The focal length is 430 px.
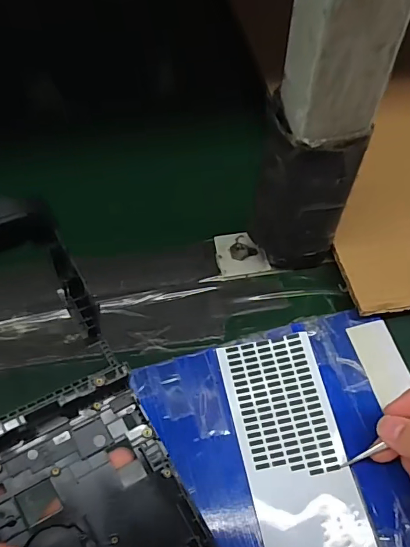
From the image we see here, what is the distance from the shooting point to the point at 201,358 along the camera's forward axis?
0.985 feet

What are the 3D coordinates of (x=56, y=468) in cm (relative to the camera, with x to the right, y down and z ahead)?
(-6.2, 8.2, 16.9)

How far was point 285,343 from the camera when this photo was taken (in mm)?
301

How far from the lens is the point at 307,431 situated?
0.267m

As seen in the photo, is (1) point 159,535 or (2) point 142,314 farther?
(2) point 142,314

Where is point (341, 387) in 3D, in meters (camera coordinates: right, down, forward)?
(0.093, 0.079, 0.286)

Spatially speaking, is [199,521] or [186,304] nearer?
[199,521]

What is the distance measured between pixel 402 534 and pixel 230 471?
0.109 meters

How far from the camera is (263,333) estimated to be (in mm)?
310

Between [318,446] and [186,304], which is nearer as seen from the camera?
[318,446]

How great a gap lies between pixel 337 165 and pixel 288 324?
0.110 metres

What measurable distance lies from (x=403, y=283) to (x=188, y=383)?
0.195 m

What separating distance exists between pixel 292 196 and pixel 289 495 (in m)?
0.187

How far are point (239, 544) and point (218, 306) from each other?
0.169 metres

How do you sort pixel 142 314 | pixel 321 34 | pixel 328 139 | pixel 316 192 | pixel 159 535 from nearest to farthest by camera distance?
pixel 159 535 < pixel 321 34 < pixel 328 139 < pixel 316 192 < pixel 142 314

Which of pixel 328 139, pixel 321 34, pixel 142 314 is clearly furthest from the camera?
pixel 142 314

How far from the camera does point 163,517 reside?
0.168 metres

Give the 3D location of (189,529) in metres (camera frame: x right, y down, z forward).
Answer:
(-0.007, 0.110, 0.167)

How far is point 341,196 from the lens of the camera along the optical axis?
0.289 metres

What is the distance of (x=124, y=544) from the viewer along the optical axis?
0.529ft

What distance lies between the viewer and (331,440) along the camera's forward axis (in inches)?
10.36

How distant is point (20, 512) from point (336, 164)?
0.791 ft

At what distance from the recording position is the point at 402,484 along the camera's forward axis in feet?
0.810
